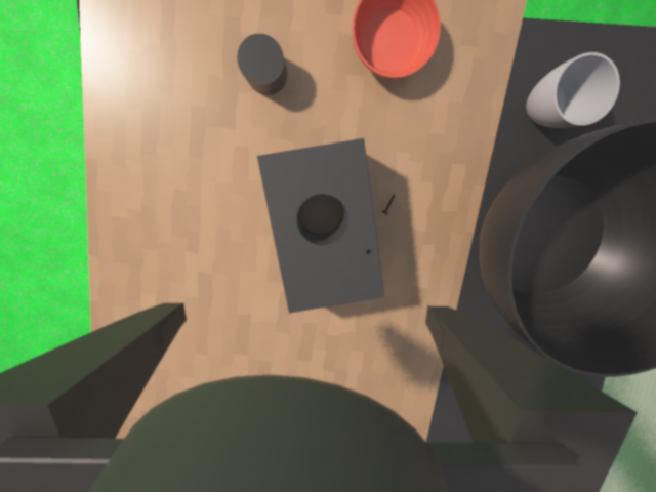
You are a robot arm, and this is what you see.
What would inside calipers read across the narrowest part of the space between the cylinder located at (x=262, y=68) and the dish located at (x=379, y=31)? Approximately 5 cm.
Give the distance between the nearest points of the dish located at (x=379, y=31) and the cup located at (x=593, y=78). Approximately 9 cm.
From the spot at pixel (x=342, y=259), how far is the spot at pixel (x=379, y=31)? Approximately 19 cm.
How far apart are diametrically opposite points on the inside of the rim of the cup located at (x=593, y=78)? Approximately 5 cm.
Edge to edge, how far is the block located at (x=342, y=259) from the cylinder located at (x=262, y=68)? Approximately 5 cm.
